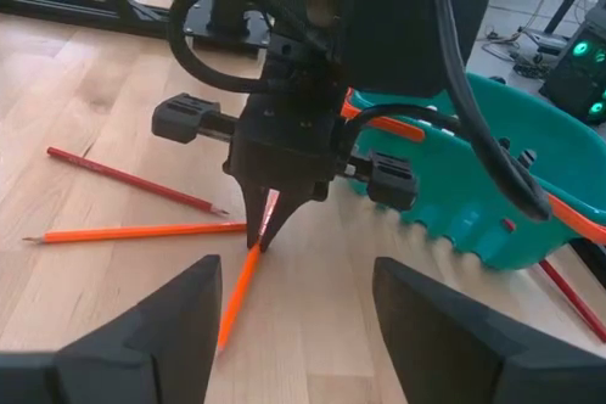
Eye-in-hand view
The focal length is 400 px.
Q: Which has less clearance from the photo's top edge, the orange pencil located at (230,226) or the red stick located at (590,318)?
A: the orange pencil
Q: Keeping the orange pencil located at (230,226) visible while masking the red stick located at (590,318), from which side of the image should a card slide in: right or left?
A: right
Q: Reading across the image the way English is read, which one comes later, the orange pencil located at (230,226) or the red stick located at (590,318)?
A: the red stick
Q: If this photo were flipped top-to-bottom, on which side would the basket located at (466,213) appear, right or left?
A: right
